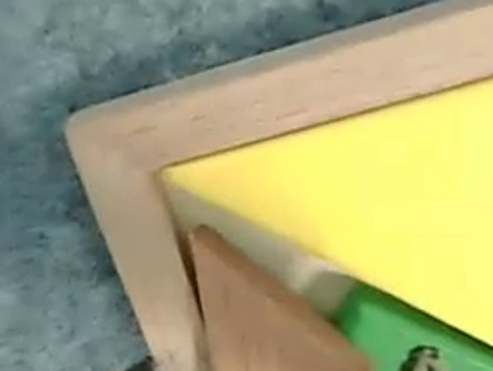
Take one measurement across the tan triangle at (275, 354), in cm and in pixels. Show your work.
Actual span ≈ 2.1 cm
Endpoints: (213, 367), (347, 340)
Apparent span = √((347 - 213)² + (367 - 340)²) = 137 px
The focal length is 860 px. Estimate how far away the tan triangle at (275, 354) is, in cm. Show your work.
Distance from the camera = focal length × actual span / apparent span = 860 × 2.1 / 137 = 13.2 cm
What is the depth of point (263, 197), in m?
0.13
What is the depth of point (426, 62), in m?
0.12
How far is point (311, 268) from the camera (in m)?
0.13
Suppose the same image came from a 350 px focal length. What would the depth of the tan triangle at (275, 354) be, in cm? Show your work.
Distance from the camera = focal length × actual span / apparent span = 350 × 2.1 / 137 = 5.4 cm
